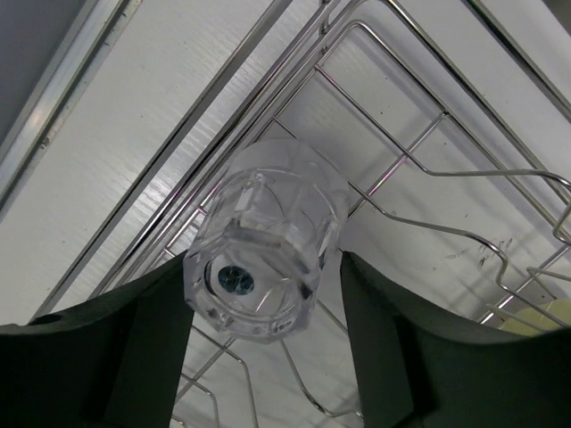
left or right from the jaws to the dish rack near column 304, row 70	Right
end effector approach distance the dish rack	96 mm
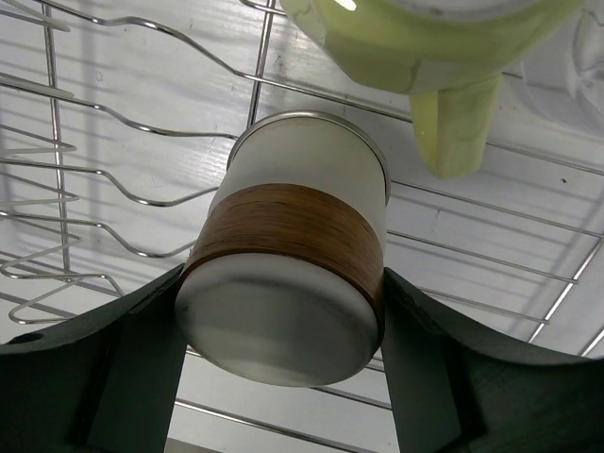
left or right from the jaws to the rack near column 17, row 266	Left
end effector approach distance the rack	75 mm
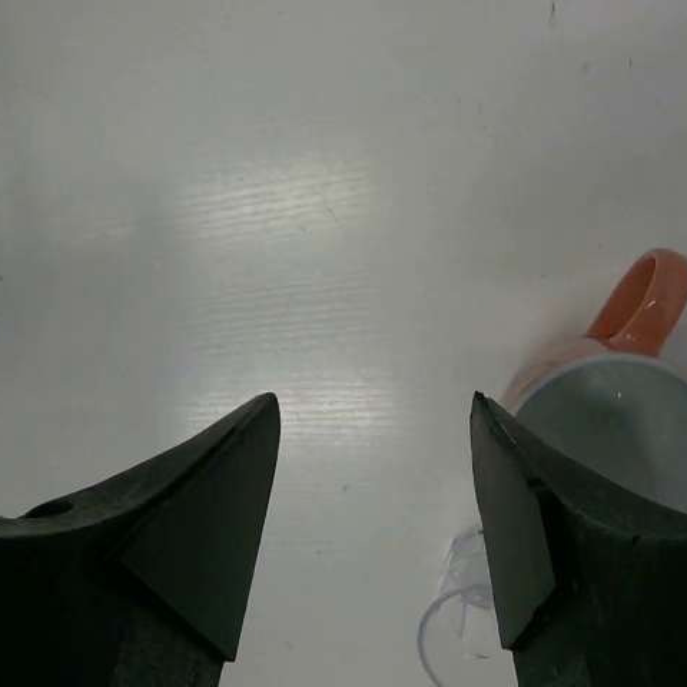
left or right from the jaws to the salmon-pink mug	Right
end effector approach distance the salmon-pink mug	77 mm
